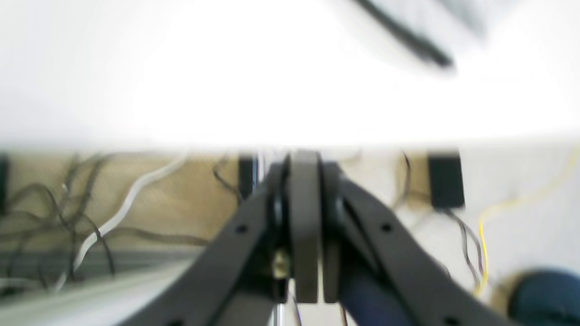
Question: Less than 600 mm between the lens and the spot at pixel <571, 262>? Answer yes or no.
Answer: no

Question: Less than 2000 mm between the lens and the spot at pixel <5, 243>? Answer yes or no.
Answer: yes

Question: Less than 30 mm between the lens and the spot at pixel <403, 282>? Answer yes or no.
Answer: no

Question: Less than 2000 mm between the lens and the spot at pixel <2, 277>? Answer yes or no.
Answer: yes

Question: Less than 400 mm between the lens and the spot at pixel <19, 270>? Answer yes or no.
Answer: no

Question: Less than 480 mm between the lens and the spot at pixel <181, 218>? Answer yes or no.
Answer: no

